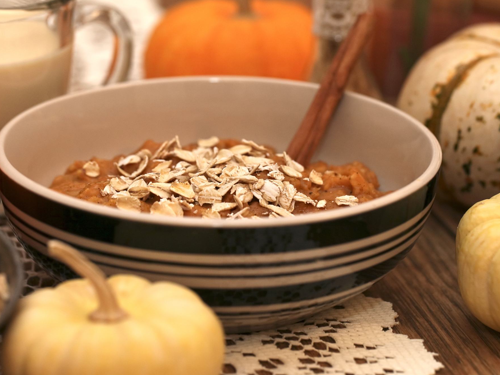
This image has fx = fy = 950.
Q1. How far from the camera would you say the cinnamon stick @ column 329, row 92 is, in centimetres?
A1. 38.1

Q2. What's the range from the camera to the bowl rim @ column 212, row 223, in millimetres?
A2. 279

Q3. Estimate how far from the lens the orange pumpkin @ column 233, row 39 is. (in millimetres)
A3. 522

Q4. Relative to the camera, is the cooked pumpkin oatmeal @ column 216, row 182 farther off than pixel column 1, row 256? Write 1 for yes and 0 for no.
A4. 1

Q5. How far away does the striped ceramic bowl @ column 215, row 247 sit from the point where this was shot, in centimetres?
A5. 28.1

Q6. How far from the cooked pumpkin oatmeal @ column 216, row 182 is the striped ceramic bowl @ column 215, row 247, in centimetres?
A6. 5.9

